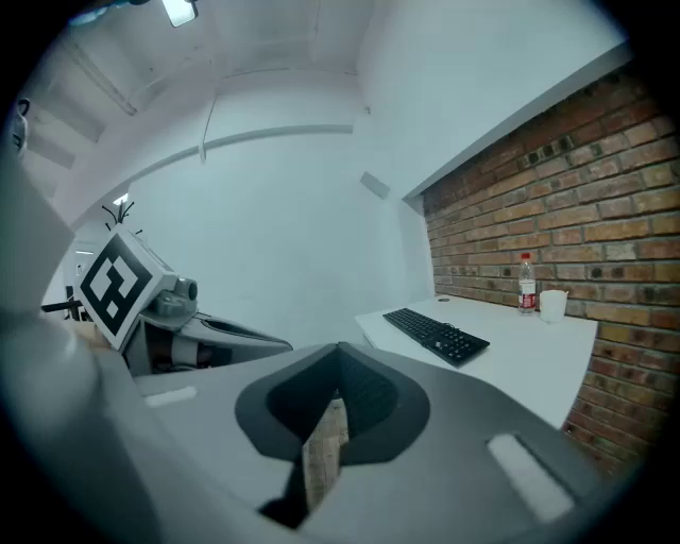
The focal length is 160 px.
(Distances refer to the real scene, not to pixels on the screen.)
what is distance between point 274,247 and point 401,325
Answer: About 0.867 metres
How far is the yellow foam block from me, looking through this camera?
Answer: No yellow foam block in view
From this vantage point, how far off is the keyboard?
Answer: About 0.438 metres
